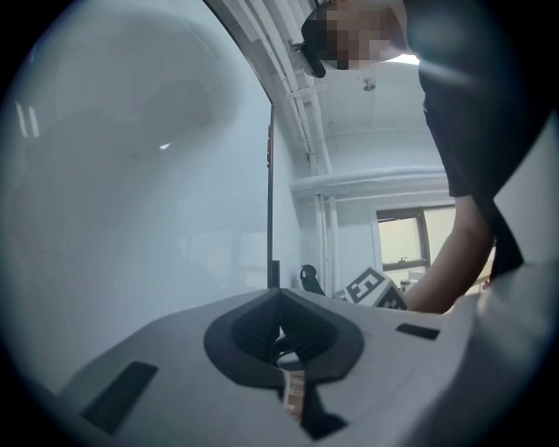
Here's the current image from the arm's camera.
pixel x=162, y=258 vs pixel x=336, y=249 farther ... Pixel x=336, y=249
nearest to cam (pixel x=203, y=281|pixel x=214, y=119) ... Pixel x=203, y=281
range pixel x=336, y=249 to pixel x=162, y=258 ... 1.79 metres
estimated 3D distance, pixel x=203, y=281 to pixel x=214, y=119 ... 0.23 metres
measured distance pixel x=360, y=190 to pixel x=293, y=203 ... 0.96 metres
pixel x=293, y=203 camera depth ... 1.79 metres
pixel x=299, y=194 camera depth ... 1.83 metres
